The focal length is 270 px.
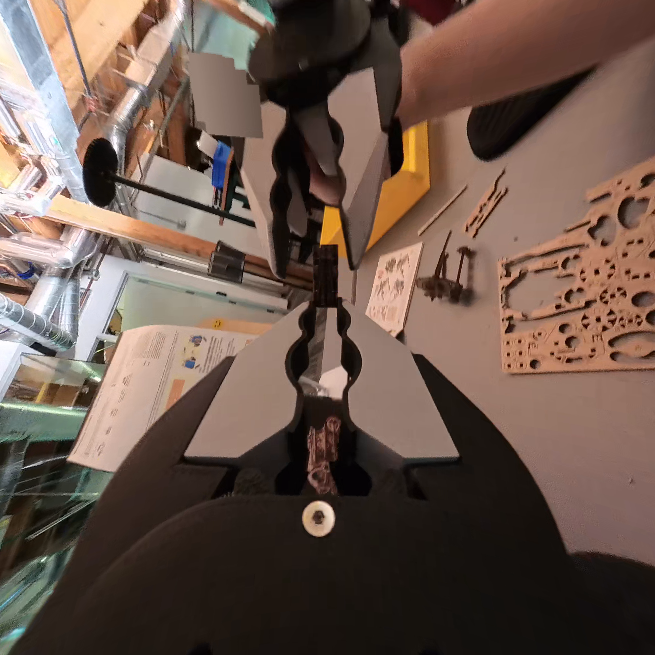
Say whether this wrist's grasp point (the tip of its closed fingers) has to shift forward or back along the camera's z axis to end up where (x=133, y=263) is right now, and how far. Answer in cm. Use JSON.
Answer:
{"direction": "forward", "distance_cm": 381.1}

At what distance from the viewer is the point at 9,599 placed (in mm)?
3437

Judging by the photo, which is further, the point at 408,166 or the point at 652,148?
the point at 408,166

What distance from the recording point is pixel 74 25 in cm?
327.8

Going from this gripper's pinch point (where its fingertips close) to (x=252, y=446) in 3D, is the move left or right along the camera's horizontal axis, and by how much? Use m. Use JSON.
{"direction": "left", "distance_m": 0.017}

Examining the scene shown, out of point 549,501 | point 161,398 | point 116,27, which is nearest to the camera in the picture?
point 549,501

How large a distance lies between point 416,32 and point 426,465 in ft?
3.79

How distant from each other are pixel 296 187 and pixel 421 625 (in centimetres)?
19.1

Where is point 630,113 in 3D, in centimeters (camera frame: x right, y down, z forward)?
(26.6, -18.8, 24.1)

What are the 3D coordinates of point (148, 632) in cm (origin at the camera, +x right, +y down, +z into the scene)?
(-2.5, 4.3, 3.9)

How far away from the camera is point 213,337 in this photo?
1.897 feet

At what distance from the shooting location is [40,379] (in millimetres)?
3064

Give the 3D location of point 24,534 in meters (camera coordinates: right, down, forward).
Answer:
(-4.256, 2.903, 3.863)

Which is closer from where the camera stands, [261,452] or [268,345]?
[261,452]

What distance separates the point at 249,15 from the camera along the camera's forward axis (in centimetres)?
465.8

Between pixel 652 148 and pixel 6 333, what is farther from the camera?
pixel 6 333

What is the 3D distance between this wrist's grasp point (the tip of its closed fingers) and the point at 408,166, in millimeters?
463

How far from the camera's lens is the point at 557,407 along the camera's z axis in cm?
24.0

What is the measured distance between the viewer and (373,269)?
62.3 centimetres

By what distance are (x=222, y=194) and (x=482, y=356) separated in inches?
103.81

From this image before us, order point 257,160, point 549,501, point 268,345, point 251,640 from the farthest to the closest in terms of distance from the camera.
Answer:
point 549,501 > point 257,160 > point 268,345 > point 251,640

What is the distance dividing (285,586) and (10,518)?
222.87 inches

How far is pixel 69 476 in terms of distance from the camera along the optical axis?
4.87 meters

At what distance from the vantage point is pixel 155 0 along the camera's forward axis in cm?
413.1

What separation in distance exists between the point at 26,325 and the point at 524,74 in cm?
351.5

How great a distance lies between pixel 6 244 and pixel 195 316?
2.04 metres

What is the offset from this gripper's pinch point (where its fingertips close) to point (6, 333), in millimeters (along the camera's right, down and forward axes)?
(-2918, 69, 2345)
